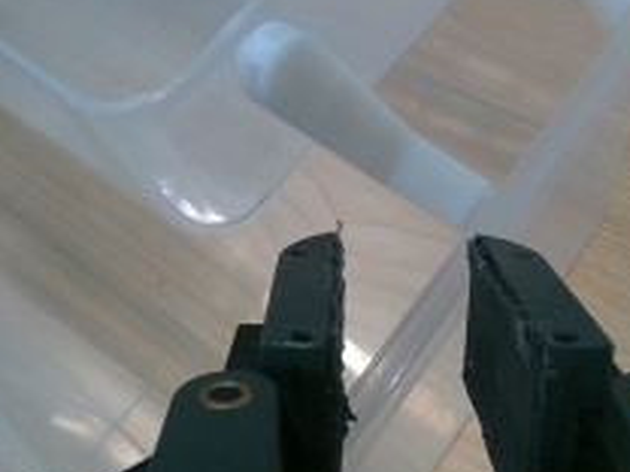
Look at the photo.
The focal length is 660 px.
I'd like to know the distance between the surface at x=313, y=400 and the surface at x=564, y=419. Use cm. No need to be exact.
That's roughly 3 centimeters.

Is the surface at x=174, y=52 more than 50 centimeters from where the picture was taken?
No.

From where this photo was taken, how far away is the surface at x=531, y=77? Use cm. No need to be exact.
I'd say 25 centimeters.

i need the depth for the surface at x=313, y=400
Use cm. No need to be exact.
8 centimeters from the camera.

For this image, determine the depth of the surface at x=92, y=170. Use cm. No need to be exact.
Estimated at 28 centimeters.

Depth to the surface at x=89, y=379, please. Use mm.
230 millimeters from the camera.

